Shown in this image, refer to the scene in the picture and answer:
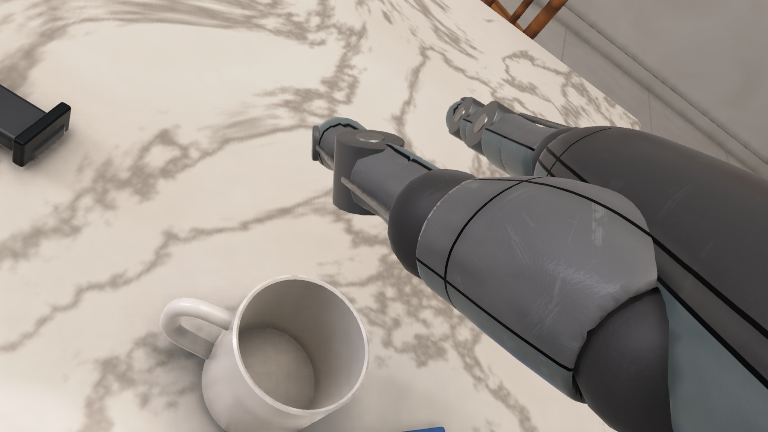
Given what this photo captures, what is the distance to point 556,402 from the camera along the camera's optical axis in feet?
1.635

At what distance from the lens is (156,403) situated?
0.336 meters

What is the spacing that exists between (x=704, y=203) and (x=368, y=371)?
0.362 metres

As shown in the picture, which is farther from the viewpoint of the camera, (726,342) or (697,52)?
(697,52)

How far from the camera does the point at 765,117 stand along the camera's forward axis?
302.1 centimetres

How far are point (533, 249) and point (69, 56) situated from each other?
18.00 inches

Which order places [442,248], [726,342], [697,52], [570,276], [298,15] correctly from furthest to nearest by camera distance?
[697,52] > [298,15] > [442,248] > [570,276] > [726,342]

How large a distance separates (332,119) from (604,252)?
11.5cm

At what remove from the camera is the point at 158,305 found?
368mm

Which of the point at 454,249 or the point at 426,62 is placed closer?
the point at 454,249

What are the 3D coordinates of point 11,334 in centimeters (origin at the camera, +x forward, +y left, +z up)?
(31.8, 21.3, -6.8)

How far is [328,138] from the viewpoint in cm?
17.6

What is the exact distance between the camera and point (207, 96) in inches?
19.10

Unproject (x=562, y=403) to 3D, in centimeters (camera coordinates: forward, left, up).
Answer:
(50.1, -16.1, -16.9)

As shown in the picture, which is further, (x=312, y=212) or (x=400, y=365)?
(x=312, y=212)

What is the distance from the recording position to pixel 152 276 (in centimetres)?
37.6

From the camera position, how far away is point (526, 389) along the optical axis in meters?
0.489

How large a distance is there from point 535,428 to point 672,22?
2.959 metres

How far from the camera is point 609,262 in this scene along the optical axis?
3.36 inches

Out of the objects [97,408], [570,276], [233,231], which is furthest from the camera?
[233,231]

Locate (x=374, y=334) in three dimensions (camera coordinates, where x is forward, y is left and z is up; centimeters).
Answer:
(44.0, 0.8, -9.4)

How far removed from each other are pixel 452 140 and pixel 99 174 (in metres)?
0.371

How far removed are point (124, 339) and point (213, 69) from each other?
264 millimetres
